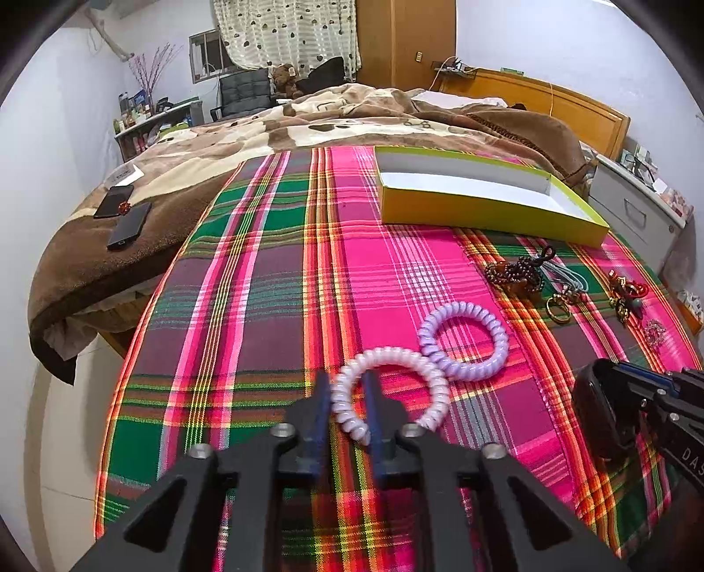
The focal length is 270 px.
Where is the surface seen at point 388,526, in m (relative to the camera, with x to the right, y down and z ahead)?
(0.016, 0.088, 0.083)

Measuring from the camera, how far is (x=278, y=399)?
12.3cm

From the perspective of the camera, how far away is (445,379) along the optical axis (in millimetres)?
126

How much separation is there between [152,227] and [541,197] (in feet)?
2.097

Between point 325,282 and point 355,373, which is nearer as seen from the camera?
point 355,373

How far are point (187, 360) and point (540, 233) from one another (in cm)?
31.7

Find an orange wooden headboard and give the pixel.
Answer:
[572, 105]

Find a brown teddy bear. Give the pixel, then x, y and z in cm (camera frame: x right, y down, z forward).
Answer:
[284, 79], at (-55.7, -196.5, 165.4)

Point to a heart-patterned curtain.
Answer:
[286, 31]

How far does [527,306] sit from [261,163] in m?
0.398

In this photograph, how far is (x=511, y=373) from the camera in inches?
5.03

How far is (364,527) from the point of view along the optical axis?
0.082 m

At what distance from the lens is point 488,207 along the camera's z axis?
202mm

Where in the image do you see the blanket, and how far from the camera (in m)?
[165,194], 0.468 m

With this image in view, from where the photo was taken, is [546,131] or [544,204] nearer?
[544,204]

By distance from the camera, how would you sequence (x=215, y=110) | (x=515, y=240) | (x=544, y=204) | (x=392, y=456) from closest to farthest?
(x=392, y=456) < (x=515, y=240) < (x=544, y=204) < (x=215, y=110)

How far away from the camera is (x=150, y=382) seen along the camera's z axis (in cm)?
12.3

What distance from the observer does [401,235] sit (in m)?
0.214

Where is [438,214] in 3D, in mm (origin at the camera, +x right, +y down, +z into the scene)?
(77, -80, 215)

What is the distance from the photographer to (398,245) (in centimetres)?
20.3

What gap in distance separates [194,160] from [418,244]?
2.187 ft
